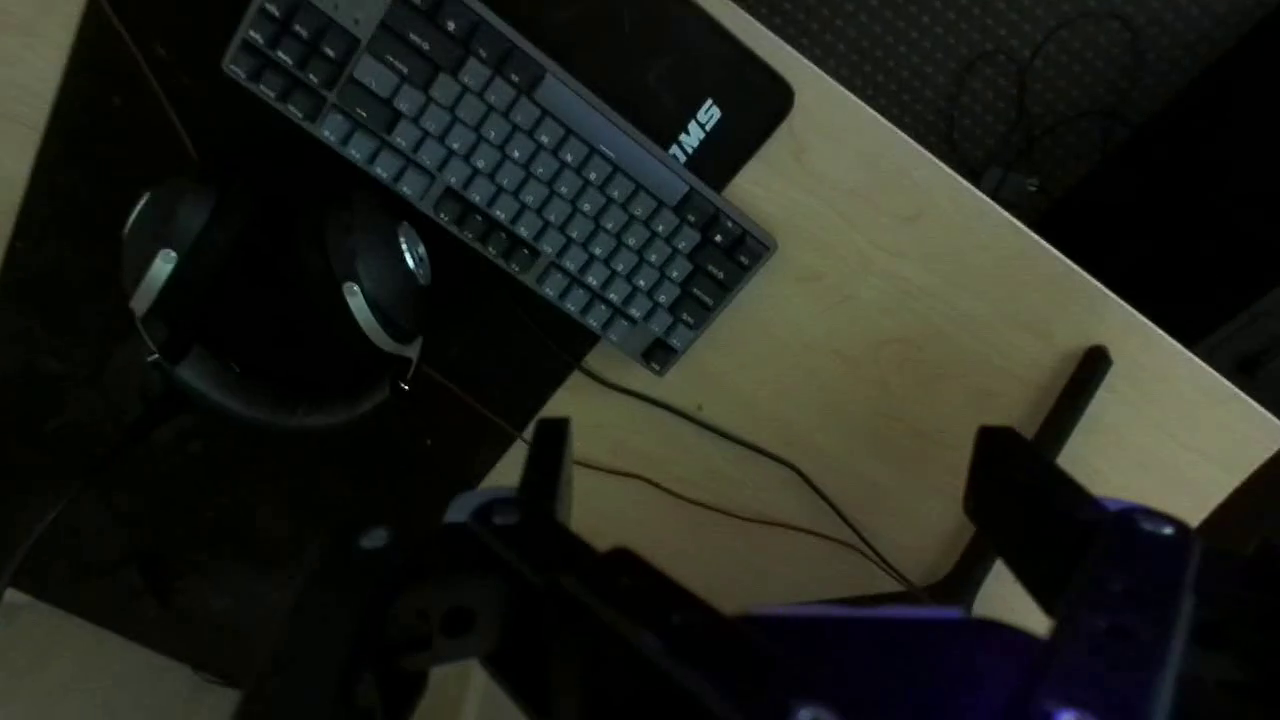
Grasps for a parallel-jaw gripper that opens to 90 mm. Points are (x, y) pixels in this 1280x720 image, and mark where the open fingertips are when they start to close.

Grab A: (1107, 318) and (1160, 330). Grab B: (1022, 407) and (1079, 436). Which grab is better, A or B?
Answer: B

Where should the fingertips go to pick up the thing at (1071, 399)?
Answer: [[1010, 428], [1101, 415]]

